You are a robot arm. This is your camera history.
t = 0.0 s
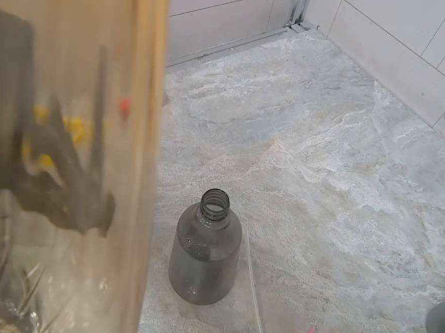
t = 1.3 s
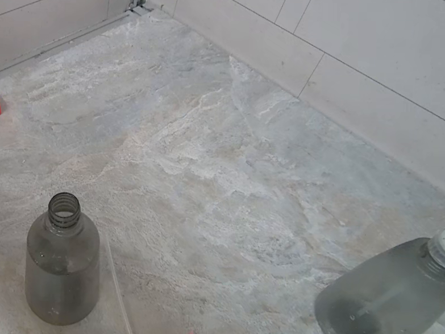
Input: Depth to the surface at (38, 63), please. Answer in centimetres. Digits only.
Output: 61.7
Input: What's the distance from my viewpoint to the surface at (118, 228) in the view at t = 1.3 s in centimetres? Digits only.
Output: 47.5
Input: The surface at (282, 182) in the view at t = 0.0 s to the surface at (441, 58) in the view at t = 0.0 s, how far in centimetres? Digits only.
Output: 37.3
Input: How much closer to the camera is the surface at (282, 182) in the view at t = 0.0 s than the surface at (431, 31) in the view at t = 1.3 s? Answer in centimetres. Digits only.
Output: 8.7
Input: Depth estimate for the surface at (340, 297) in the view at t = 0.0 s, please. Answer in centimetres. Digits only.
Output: 44.1
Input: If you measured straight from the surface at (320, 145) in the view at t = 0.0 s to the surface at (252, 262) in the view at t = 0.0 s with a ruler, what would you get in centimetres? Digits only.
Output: 24.6
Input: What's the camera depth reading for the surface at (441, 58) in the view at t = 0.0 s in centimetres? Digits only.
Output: 62.9
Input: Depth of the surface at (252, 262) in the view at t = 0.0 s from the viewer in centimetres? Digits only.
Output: 45.3
